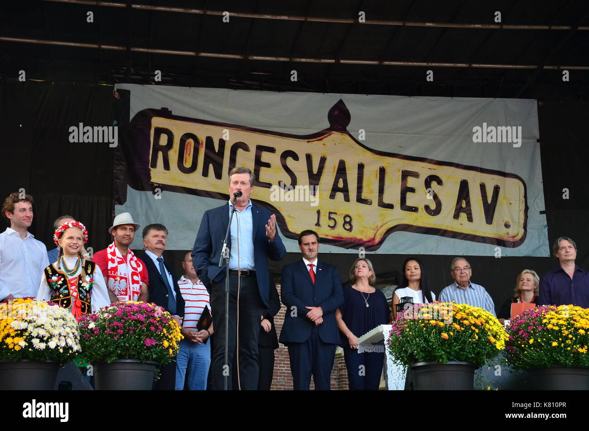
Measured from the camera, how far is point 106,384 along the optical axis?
12.6ft

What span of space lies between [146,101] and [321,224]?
8.36ft

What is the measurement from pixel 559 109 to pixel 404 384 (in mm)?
5666

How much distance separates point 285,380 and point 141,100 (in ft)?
13.1

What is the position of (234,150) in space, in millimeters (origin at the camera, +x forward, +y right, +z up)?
(8453, -731, 784)

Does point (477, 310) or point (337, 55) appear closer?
point (477, 310)

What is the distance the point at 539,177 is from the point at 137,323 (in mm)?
6334

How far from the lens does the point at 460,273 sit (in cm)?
646

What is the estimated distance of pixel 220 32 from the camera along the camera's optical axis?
26.7ft

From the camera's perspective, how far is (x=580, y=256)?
336 inches

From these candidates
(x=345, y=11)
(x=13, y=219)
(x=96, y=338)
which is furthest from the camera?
(x=345, y=11)

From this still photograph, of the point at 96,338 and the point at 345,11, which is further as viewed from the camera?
the point at 345,11

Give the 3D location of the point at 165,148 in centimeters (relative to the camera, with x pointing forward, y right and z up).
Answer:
(832, -153, 79)

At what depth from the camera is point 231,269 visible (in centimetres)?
432

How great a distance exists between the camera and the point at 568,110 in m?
8.99

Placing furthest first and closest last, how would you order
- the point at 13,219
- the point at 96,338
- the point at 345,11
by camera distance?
the point at 345,11 → the point at 13,219 → the point at 96,338

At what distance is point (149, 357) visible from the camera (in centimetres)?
387

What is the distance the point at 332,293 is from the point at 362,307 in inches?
14.8

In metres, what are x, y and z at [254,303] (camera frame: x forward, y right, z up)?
(4.32, -0.25, -0.54)

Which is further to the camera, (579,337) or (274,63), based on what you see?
(274,63)

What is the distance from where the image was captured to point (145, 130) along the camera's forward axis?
827 centimetres

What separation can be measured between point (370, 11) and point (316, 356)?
13.8ft

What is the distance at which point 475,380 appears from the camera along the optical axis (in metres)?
4.38
